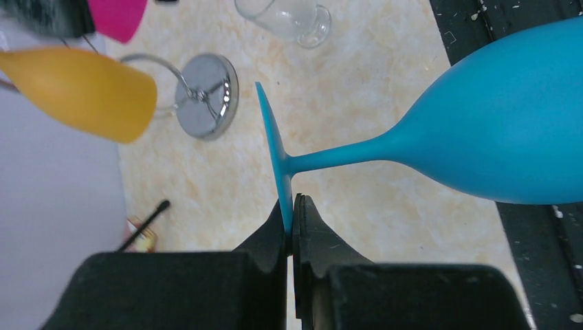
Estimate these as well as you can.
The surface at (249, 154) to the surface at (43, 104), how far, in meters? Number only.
0.260
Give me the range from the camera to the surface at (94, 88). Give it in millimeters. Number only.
257
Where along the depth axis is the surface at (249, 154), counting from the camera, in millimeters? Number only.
463
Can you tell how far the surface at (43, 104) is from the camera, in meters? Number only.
0.246
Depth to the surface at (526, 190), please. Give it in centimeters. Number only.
11.4
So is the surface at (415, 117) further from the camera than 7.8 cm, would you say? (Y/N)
Y
